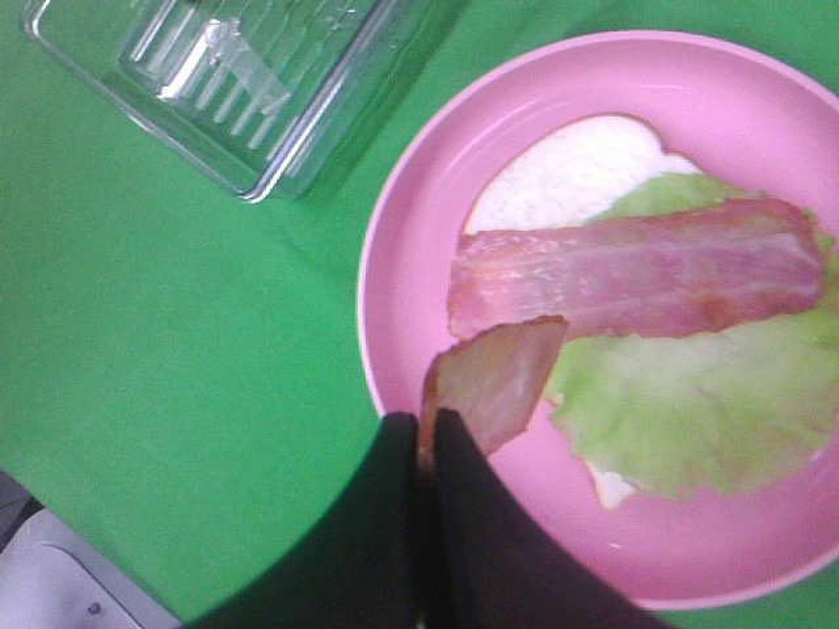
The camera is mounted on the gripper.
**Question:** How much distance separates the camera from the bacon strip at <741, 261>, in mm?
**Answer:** Close to 230 millimeters.

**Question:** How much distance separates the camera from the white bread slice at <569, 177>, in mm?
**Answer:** Close to 251 millimeters.

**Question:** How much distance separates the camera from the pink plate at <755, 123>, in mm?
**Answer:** Close to 246 millimeters.

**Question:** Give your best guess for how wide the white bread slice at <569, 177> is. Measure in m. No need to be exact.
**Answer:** About 0.04 meters.

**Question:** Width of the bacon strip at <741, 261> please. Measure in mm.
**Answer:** I'd say 43 millimeters.

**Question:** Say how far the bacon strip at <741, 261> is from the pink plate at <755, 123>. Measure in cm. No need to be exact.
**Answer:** My estimate is 6 centimeters.

